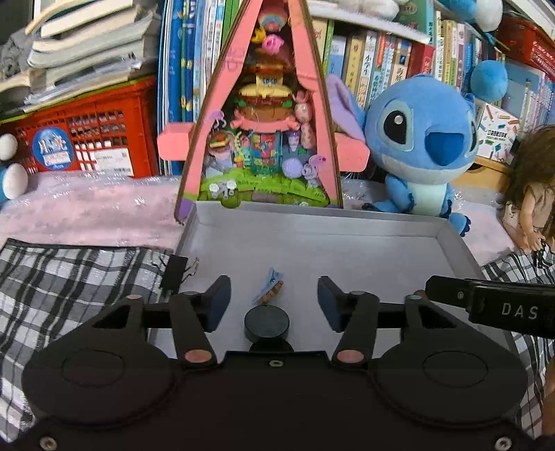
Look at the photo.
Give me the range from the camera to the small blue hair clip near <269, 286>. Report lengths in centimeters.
20.7
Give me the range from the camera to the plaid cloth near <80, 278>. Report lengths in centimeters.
19.1
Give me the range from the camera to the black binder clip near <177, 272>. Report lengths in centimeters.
18.1
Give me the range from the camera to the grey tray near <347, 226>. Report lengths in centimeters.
26.5
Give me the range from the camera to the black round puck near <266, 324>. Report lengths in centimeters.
17.4
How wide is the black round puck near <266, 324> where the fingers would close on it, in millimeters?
32
